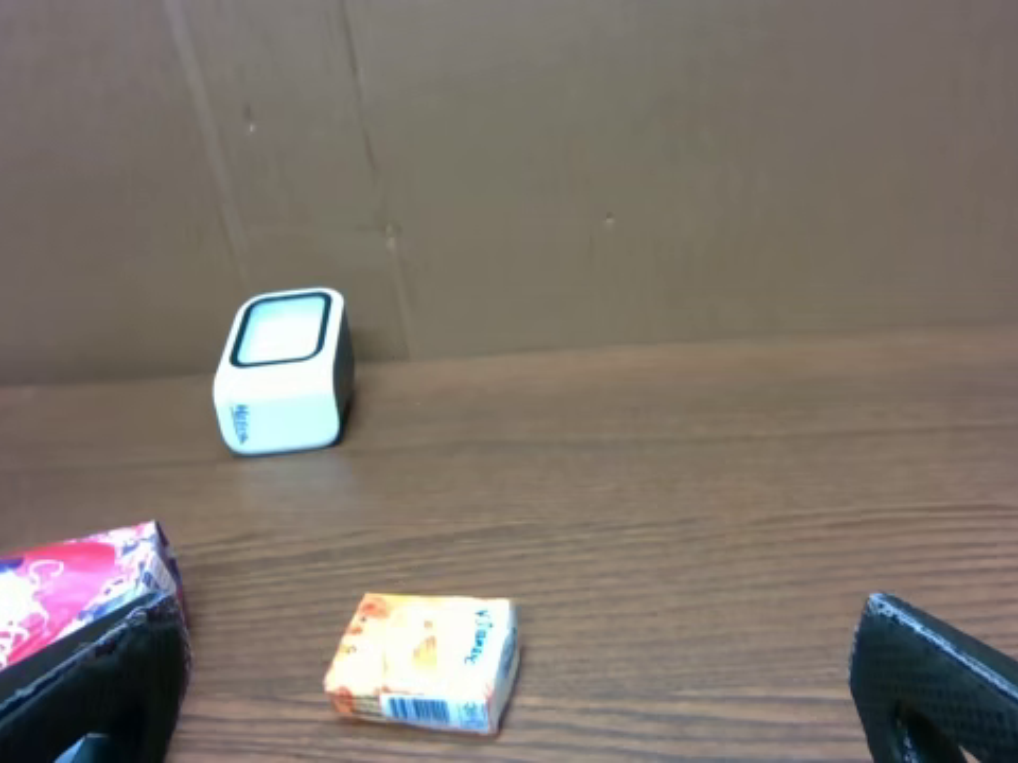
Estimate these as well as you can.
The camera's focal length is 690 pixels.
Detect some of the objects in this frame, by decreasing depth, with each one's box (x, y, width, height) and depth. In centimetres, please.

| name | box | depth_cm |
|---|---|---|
| white cube device | [212, 288, 142, 168] | 49.8 |
| small orange box | [324, 593, 193, 140] | 28.8 |

